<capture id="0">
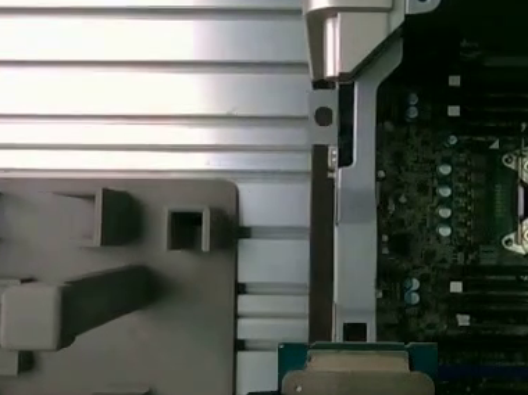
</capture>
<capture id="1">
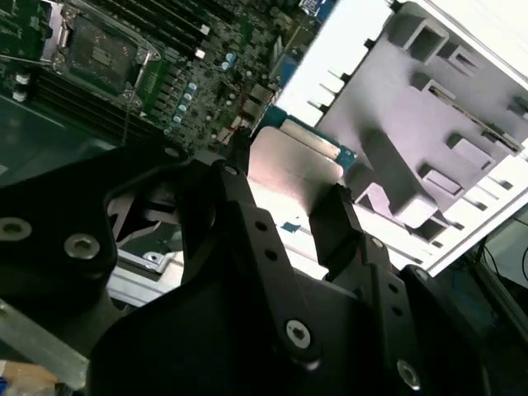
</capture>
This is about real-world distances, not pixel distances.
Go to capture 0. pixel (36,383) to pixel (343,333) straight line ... 274 mm
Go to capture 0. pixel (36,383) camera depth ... 401 mm
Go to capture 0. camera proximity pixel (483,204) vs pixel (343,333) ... pixel (343,333)
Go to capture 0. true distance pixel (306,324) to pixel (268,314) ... 28 mm
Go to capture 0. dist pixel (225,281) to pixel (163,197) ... 74 mm
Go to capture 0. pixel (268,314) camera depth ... 392 mm
